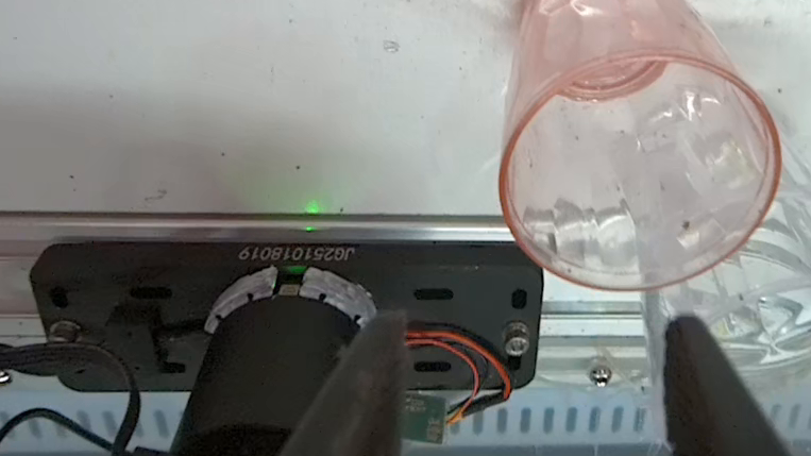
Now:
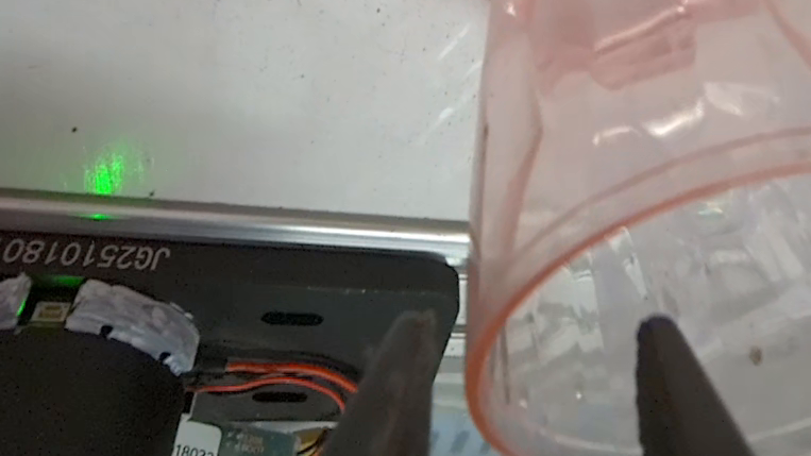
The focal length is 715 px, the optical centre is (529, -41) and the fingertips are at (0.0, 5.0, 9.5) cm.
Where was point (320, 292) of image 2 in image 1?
[450, 270]
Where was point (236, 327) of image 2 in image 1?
[398, 304]
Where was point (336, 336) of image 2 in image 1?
[464, 308]
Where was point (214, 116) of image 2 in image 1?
[375, 150]
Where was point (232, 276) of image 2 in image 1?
[393, 263]
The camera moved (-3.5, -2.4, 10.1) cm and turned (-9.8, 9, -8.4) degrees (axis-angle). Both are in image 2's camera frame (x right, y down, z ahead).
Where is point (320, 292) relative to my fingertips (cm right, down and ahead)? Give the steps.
Match in image 1: (450, 270)
Lens distortion: small
Corrected for the turn = (450, 270) rotated by (9.8, -9, 8.4) degrees = (306, 119)
Shift in y = 119 − 292 = -173 px
Pixels from centre = 119 − (-41) = 160 px
Depth = (focal length × move down − pixels from centre × move ahead) / shift = (715 × (-2.4) − 160 × 10.1) / (-173) = (-1716 − 1616) / (-173) = -3332 / (-173) = 19.3 cm
Right of the camera ≈ -5.7 cm
Down from the camera ≈ 8.4 cm
Offset = (right, down, depth) − fingertips = (-5.7, 8.4, 19.3) − (0.0, 5.0, 9.5) = (-5.7, 3.4, 9.8) cm
Between the fingers? no
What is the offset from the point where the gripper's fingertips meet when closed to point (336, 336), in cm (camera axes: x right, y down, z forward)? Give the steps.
Match in image 1: (464, 308)
Lens distortion: small
Corrected for the turn = (464, 308) rotated by (9.8, -9, 8.4) degrees = (316, 155)
Shift in y = 155 − 336 = -181 px
Pixels from centre = 155 − (-41) = 196 px
Depth = (focal length × move down − pixels from centre × move ahead) / shift = (715 × (-2.4) − 196 × 10.1) / (-181) = (-1716 − 1979.6) / (-181) = -3695.6 / (-181) = 20.4 cm
Right of the camera ≈ -5.5 cm
Down from the camera ≈ 10.1 cm
Offset = (right, down, depth) − fingertips = (-5.5, 10.1, 20.4) − (0.0, 5.0, 9.5) = (-5.5, 5.1, 10.9) cm
Between the fingers? no
